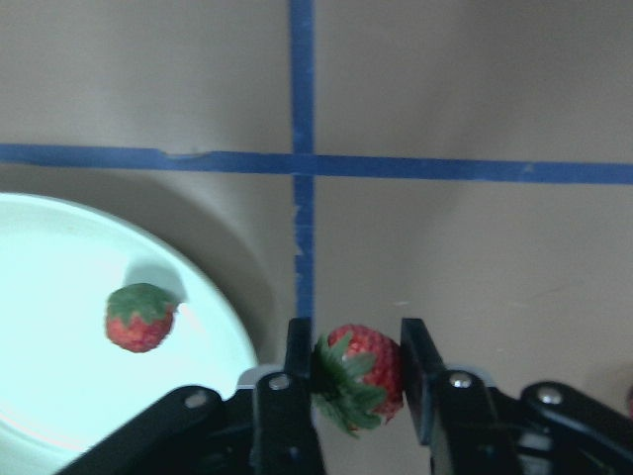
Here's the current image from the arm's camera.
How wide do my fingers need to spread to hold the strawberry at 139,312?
2.9 centimeters

